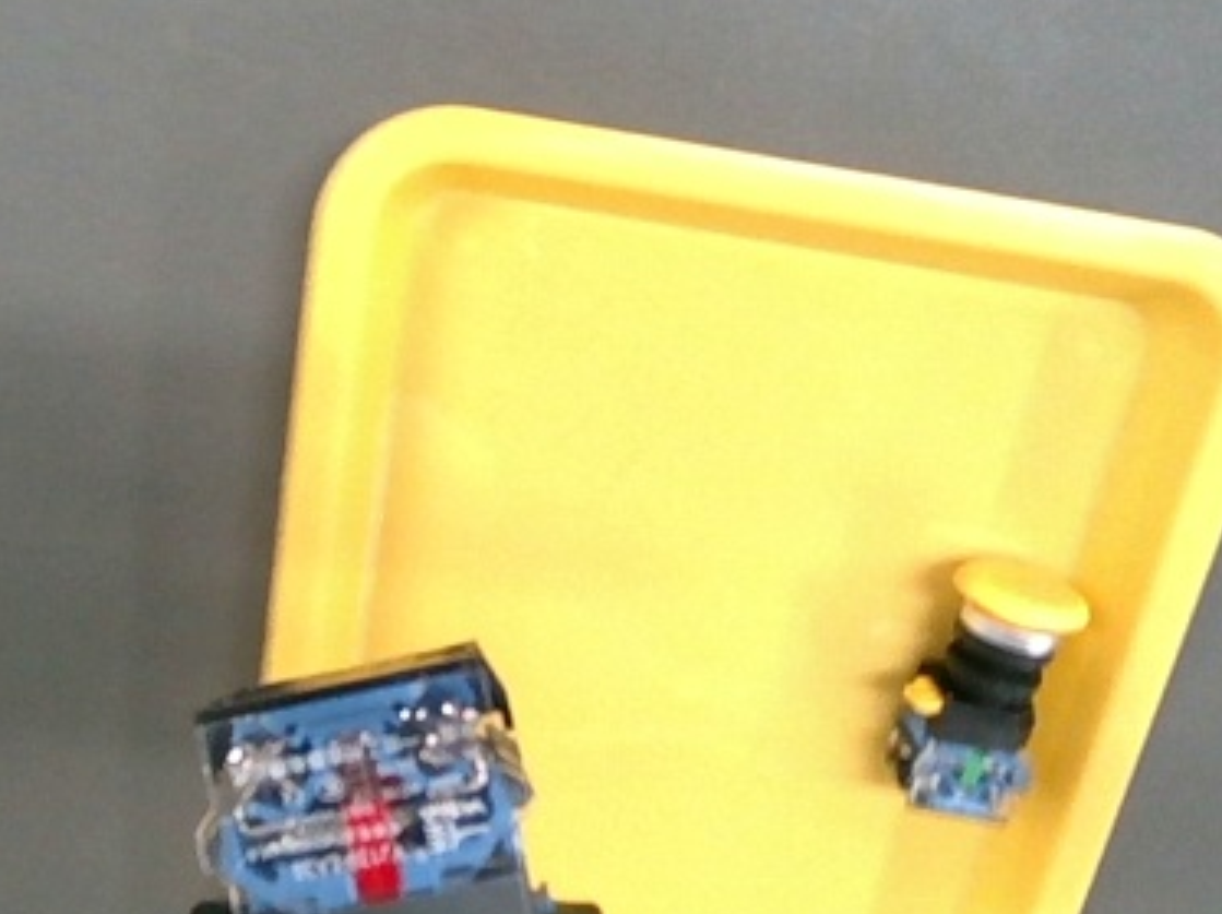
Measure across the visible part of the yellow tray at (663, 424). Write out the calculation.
Actual span ≈ 26.5 cm
Opposite edges: (280, 549), (1158, 699)
Apparent span = √((1158 − 280)² + (699 − 549)²) = 891 px
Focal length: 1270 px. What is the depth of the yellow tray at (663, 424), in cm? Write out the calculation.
Depth = focal length × actual span ÷ apparent span = 1270 × 26.5 ÷ 891 = 37.8 cm
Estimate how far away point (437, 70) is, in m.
0.358
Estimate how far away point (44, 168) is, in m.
0.374
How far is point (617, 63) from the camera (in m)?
0.355
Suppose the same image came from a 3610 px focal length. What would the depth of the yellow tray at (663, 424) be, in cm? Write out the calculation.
Depth = focal length × actual span ÷ apparent span = 3610 × 26.5 ÷ 891 = 107.4 cm
